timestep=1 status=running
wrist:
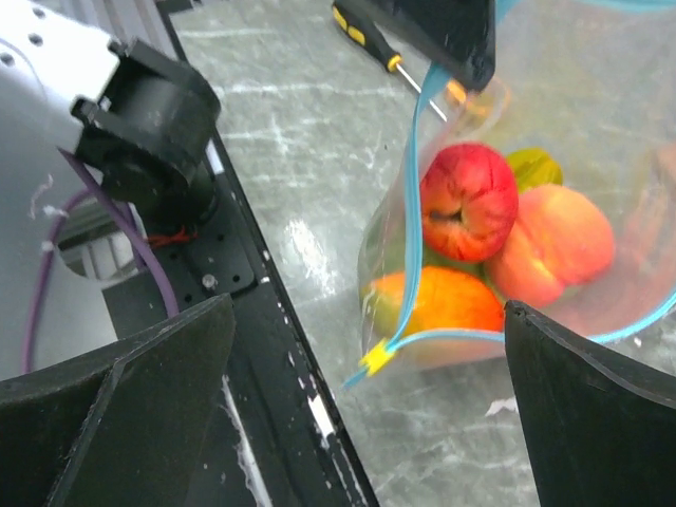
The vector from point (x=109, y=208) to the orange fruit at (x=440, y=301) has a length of 24.0 centimeters.
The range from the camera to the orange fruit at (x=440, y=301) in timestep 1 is 26.2 centimeters.
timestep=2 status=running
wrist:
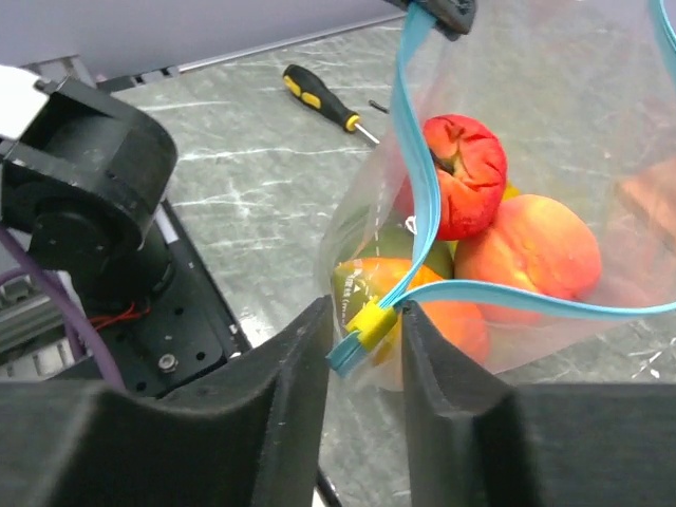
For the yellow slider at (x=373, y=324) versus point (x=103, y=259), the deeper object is point (x=103, y=259).
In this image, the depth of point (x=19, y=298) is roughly 34.5 centimeters.
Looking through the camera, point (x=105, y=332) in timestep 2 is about 33.1 centimeters away.
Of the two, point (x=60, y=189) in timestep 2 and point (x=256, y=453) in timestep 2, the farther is point (x=60, y=189) in timestep 2.
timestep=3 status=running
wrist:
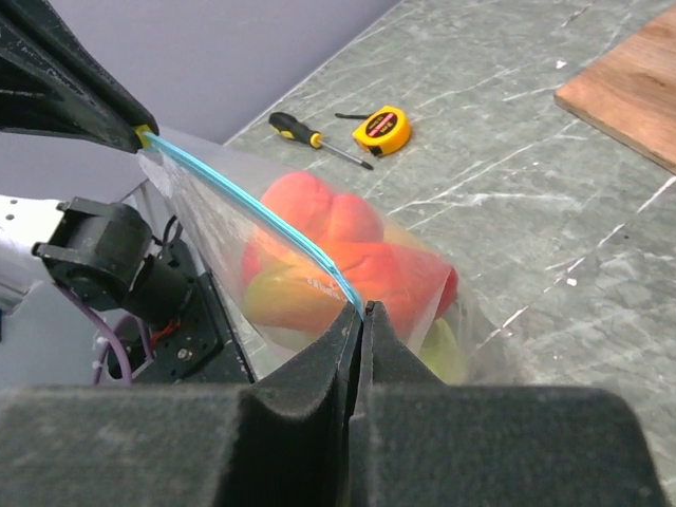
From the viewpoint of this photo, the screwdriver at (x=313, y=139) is 56.8 centimeters away.
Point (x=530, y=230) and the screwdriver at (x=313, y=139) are 30.1 centimeters apart.
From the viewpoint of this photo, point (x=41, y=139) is 66.8 centimeters away.
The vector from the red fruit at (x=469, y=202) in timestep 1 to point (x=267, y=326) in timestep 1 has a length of 20.2 centimeters.
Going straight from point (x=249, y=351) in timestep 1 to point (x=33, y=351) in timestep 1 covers 16.2 centimeters.
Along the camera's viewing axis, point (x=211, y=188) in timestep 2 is 42.5 centimeters out.
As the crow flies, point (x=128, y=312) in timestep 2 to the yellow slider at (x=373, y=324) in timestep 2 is 25.0 centimeters.
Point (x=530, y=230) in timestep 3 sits 36.9 centimeters from the camera.
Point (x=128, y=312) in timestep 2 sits 33.6 centimeters from the camera.
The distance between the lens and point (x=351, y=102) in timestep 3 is 60.3 centimeters.
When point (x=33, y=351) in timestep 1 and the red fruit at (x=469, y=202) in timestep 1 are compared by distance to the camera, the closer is the red fruit at (x=469, y=202) in timestep 1.
